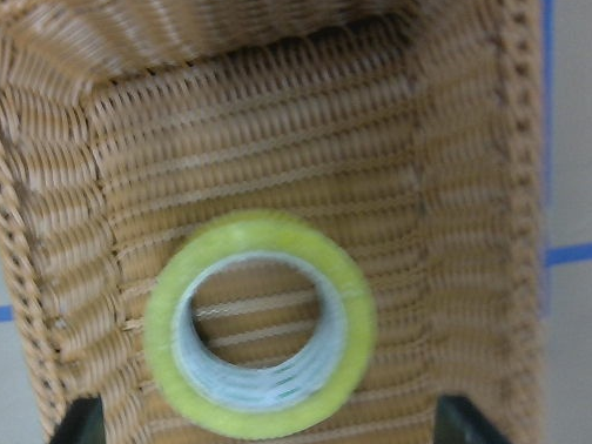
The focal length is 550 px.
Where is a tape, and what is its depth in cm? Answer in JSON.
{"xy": [241, 403], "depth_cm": 27.5}
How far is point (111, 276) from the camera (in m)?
0.293
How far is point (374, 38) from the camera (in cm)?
27.1
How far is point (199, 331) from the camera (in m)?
0.306
